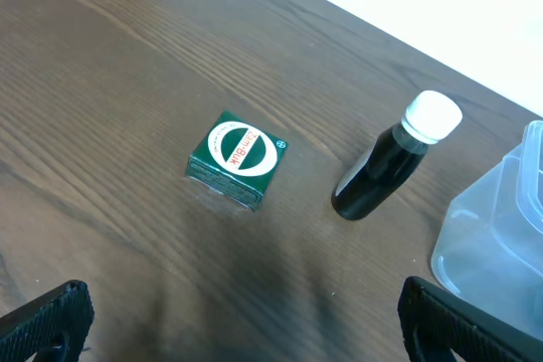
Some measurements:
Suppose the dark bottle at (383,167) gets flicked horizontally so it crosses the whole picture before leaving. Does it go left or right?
Left.
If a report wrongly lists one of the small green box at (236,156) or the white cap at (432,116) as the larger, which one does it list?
The white cap.
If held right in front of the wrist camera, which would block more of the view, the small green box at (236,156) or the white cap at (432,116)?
The small green box.
